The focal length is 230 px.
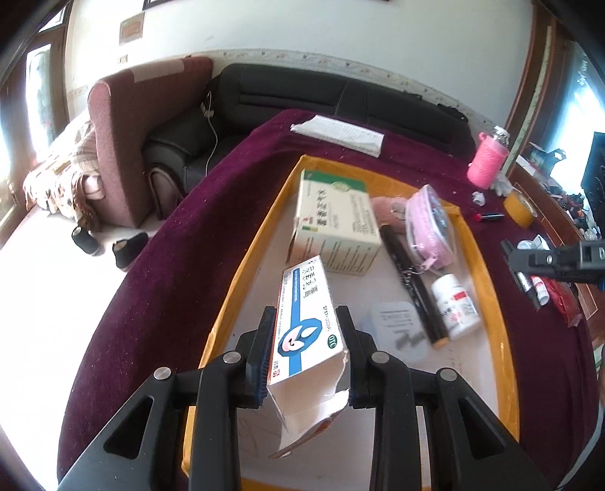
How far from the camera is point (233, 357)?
0.254ft

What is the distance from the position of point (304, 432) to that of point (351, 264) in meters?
0.15

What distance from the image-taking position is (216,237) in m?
0.21

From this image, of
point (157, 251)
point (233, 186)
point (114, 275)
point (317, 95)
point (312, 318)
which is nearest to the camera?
point (312, 318)

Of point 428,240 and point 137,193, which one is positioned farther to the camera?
point 137,193

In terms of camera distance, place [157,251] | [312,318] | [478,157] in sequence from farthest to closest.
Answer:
[478,157] → [157,251] → [312,318]

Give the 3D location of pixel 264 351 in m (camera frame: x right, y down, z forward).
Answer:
(-0.015, 0.038, 0.085)

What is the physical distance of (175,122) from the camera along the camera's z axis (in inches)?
40.06

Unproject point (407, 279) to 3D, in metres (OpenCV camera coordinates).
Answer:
(0.099, 0.023, 0.206)

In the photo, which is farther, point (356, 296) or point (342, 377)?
point (356, 296)

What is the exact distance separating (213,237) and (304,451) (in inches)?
7.50

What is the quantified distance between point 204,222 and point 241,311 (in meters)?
0.10

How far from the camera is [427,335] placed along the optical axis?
0.577 feet

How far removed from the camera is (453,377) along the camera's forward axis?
0.199 ft

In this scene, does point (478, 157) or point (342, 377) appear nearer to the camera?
point (342, 377)

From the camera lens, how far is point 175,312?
152mm

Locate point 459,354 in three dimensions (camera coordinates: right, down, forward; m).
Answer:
(0.143, 0.091, 0.164)

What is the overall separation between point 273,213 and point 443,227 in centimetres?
17.2

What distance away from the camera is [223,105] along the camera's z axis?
3.935ft

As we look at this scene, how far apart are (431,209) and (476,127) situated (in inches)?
78.49

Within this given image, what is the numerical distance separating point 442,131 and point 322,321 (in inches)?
68.86

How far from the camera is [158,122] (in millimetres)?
949

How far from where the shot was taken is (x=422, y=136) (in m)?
1.28
